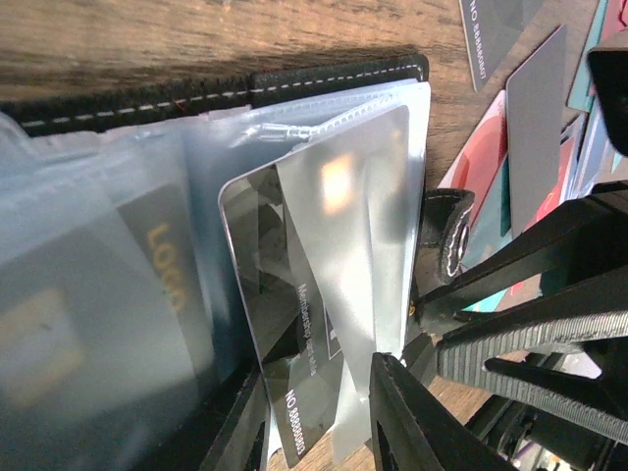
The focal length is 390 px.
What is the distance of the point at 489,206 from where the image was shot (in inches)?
6.77

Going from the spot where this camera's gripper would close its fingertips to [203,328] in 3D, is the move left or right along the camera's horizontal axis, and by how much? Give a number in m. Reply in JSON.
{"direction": "left", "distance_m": 0.024}

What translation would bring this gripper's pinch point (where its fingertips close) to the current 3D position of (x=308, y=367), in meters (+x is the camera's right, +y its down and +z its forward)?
(-0.003, -0.001, 0.004)

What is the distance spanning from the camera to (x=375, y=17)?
0.292 feet

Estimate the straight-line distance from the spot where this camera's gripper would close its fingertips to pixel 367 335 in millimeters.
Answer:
25

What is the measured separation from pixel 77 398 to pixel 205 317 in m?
0.025

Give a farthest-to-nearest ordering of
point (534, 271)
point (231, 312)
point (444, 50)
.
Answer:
point (534, 271) → point (444, 50) → point (231, 312)

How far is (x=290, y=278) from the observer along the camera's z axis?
85mm

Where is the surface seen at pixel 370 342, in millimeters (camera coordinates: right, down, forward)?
(16, 32, 117)

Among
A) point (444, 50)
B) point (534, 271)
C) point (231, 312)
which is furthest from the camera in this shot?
point (534, 271)

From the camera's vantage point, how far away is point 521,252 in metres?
0.142

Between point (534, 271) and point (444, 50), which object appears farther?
point (534, 271)

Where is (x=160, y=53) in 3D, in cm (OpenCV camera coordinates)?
(-2.5, -2.9, 6.0)

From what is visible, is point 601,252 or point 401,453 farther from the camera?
point 601,252

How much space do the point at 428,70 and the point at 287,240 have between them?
0.065 metres

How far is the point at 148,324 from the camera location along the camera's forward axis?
0.069 m

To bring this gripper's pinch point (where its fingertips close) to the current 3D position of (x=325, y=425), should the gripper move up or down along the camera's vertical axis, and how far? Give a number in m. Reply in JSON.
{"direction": "down", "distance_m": 0.022}

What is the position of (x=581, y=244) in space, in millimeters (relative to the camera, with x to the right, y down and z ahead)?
(98, 2, 142)

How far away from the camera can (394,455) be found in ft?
0.245

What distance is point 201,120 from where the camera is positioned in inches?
2.48

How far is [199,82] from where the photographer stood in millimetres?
65

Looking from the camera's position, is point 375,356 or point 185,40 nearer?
point 185,40

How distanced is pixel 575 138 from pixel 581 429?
11.71 inches

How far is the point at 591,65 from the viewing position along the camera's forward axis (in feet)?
0.416

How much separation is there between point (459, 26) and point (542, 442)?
0.427 meters

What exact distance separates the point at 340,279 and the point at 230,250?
33 mm
